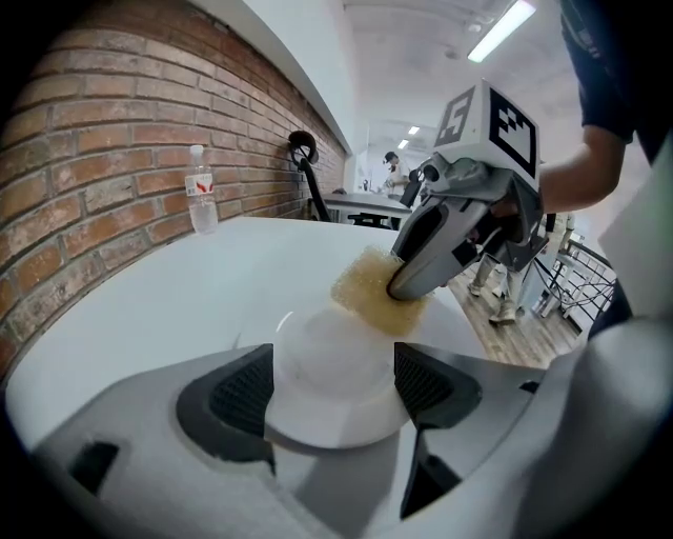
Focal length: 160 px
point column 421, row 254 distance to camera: 122 mm
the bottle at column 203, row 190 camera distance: 298 mm
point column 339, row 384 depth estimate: 97 mm
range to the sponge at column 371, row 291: 134 mm
